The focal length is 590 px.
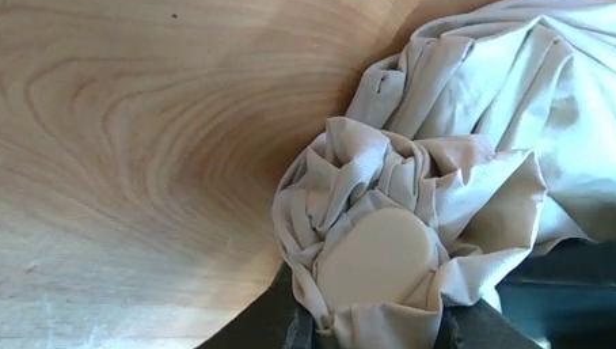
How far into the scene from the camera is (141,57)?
0.095m

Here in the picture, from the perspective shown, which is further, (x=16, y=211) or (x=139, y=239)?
(x=139, y=239)

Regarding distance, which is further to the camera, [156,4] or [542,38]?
[542,38]

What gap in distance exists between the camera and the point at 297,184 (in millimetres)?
125

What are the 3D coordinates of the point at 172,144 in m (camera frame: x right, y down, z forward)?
(-0.024, -0.005, 0.111)

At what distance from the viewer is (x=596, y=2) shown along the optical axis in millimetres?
155

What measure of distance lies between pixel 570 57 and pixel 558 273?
0.206 feet

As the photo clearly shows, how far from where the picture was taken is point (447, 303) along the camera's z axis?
0.099 m

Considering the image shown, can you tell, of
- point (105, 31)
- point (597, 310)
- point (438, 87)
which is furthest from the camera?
point (597, 310)

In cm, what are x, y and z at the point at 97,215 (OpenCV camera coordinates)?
(-3.7, 0.7, 10.8)

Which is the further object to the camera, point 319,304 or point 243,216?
point 243,216

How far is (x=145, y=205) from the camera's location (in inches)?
4.56

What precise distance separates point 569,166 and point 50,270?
0.440 feet

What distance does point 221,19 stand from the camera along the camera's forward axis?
10.1cm

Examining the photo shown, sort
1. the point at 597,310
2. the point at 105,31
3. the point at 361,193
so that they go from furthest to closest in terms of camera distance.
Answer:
the point at 597,310, the point at 361,193, the point at 105,31

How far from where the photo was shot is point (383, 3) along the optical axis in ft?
0.421

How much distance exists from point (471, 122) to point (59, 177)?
0.306 ft

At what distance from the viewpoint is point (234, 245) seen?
0.145 m

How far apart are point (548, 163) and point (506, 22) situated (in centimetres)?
4.4

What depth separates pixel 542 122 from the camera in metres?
0.153

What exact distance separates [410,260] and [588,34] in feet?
0.287

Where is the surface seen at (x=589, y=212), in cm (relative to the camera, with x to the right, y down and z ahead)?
(8.8, 1.2, 17.5)

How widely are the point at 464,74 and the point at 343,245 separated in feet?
0.182
